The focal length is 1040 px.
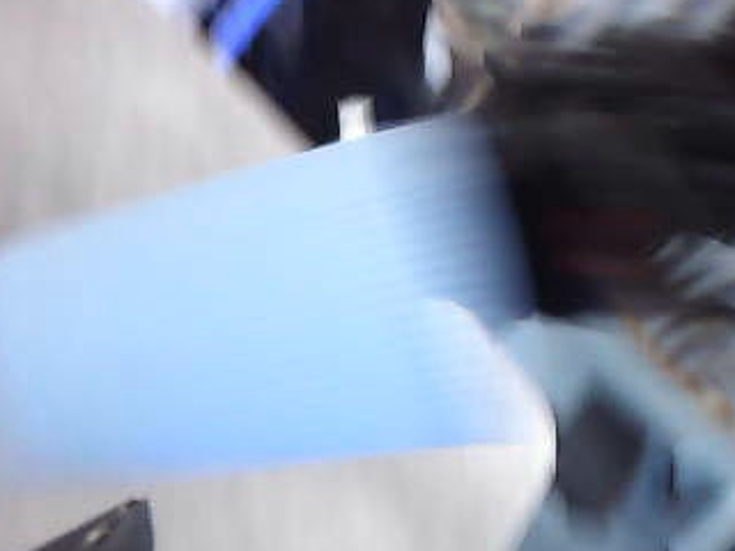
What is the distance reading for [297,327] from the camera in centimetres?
16.9

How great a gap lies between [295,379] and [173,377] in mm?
21

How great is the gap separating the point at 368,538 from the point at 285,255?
0.500 metres

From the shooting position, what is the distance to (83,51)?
0.819 meters

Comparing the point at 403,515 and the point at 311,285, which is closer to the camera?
the point at 311,285

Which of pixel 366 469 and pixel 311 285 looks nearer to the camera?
pixel 311 285

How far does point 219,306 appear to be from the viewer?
0.569ft

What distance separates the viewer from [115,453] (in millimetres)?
181

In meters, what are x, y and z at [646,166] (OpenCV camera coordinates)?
(0.065, -0.026, 0.240)

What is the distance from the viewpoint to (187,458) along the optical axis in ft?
0.577

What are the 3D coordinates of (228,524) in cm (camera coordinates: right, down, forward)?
(-7.6, 13.7, 58.3)

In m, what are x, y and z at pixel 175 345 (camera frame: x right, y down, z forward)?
(-0.031, 0.012, 0.176)

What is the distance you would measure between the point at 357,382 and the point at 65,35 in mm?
713

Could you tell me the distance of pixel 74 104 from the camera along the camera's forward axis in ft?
2.518

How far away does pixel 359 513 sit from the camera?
25.65 inches

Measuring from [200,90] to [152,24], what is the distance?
7.5 centimetres

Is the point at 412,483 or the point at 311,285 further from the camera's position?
the point at 412,483

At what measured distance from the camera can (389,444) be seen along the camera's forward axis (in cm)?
16.8

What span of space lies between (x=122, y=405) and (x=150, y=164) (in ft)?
2.017

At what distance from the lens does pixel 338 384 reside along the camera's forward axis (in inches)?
6.60
